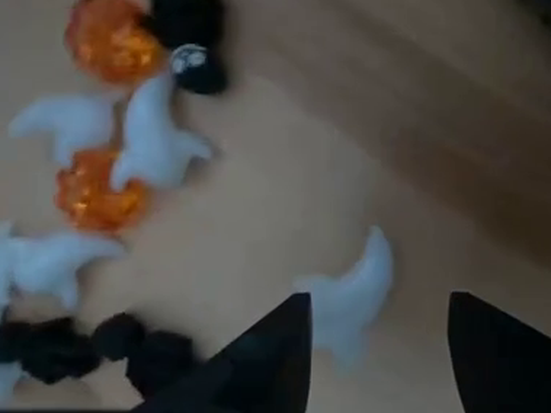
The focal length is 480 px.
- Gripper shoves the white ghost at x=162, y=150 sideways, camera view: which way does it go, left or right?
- Left
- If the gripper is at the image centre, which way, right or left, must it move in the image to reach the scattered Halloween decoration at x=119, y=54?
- Left
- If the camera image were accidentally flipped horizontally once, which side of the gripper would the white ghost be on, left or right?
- Right
